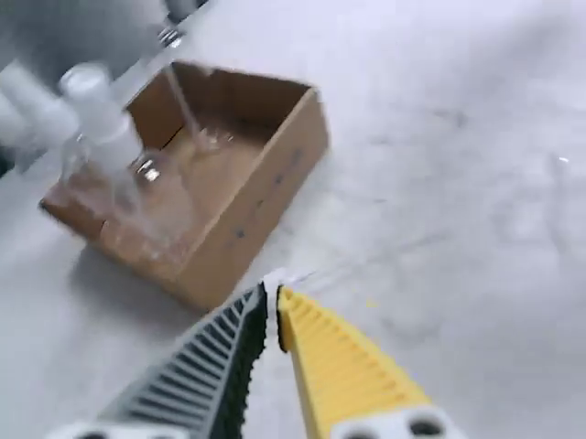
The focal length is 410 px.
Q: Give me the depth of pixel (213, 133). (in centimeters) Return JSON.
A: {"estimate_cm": 35.3}
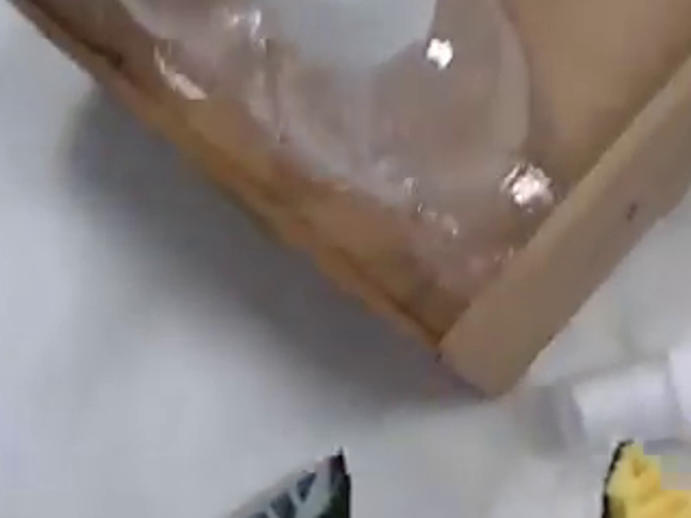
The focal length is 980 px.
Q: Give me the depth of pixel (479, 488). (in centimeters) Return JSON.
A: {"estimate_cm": 22.2}
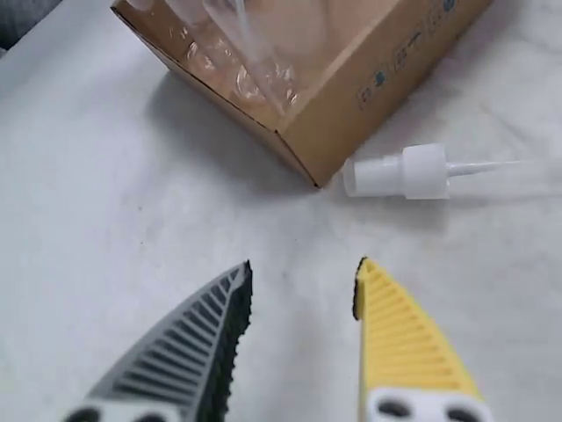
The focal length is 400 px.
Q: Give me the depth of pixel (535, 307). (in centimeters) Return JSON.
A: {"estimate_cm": 14.2}
